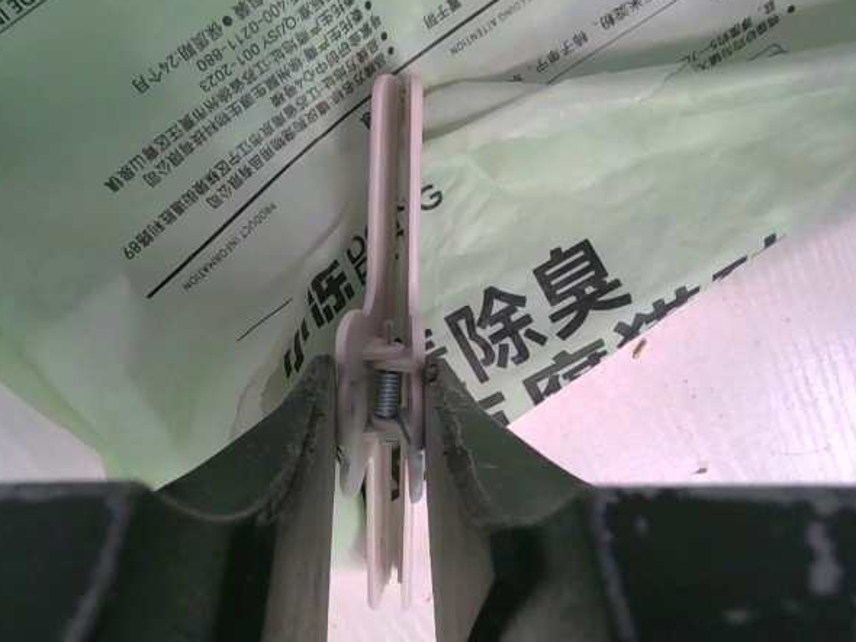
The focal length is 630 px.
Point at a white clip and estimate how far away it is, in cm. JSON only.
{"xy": [379, 344], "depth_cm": 15.1}
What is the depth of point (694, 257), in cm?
18.0
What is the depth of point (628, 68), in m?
0.159
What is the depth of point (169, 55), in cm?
12.4
